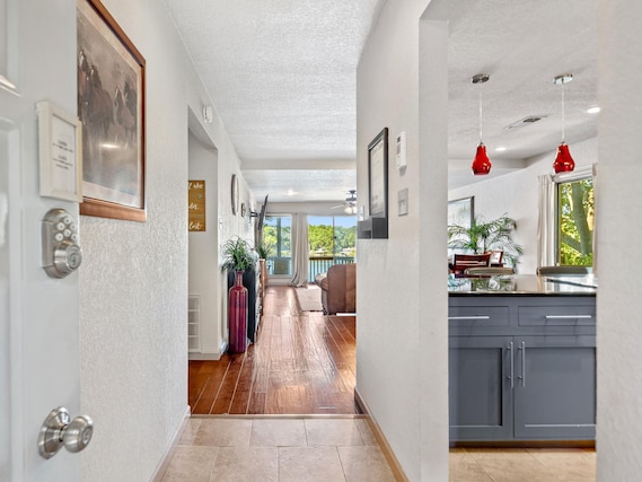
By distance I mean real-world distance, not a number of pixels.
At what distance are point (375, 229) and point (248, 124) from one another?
2.69 meters

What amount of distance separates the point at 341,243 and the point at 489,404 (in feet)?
33.3

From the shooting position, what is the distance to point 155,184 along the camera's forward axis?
6.56ft

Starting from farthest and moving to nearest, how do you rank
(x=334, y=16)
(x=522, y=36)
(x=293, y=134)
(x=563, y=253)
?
(x=563, y=253), (x=293, y=134), (x=522, y=36), (x=334, y=16)

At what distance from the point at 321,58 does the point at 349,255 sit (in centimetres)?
981

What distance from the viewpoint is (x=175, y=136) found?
239 cm

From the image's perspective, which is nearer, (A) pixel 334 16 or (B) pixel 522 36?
(A) pixel 334 16

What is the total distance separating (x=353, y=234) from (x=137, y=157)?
1065 cm

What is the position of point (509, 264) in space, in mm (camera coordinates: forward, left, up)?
(7466, -3384, -427)

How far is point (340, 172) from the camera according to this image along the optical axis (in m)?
6.76

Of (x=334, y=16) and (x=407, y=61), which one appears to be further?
(x=334, y=16)

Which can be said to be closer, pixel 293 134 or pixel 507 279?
pixel 507 279

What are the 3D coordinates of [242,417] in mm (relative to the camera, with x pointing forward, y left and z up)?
(2689, 523, -1163)

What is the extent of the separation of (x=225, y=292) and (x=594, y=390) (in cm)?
335

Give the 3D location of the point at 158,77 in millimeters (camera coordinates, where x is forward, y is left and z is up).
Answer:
(2068, 831, 836)

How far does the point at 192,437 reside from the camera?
2416 mm

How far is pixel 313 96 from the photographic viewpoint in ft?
11.7

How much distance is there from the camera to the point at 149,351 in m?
1.89

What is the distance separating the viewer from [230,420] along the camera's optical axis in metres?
2.65

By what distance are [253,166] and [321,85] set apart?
337 centimetres

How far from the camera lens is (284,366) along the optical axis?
12.5 ft

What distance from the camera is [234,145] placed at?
5.37 m

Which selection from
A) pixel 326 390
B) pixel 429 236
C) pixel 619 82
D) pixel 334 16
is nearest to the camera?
pixel 619 82
